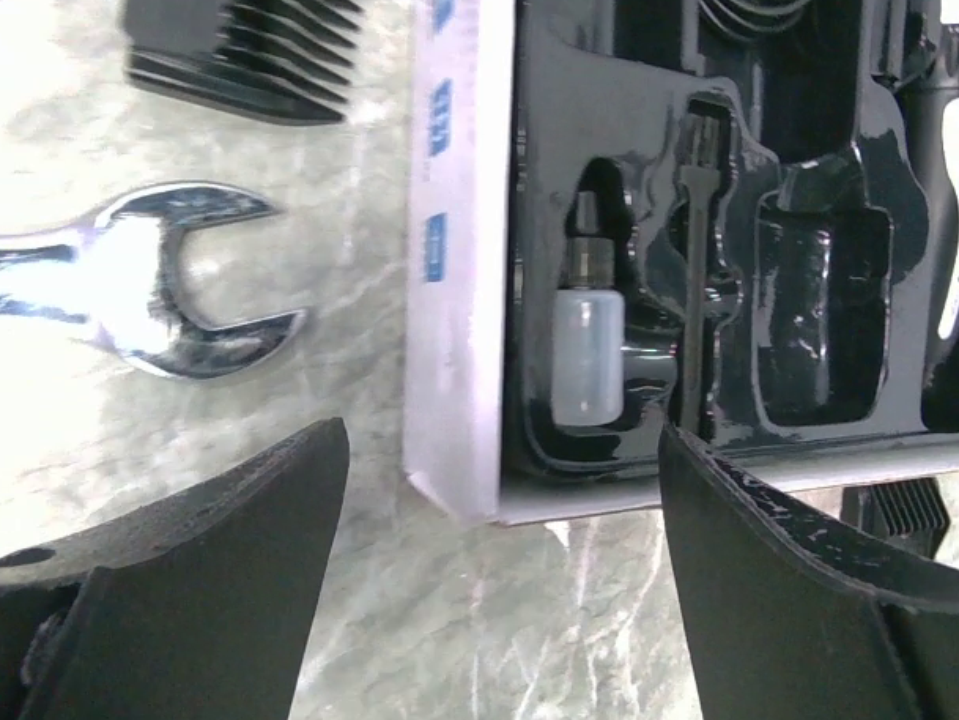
**If you want to line up with the silver open-end wrench, is it a left or a right move?**
left

**40 mm forward along the gripper axis — would that still leave it short of the silver open-end wrench? Yes or no?**
No

**How far should you strafe to line up with the box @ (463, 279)? I need it in mm. Positive means left.**
8

**Distance the end effector must still advance to come level with the box? I need it in mm.**
21

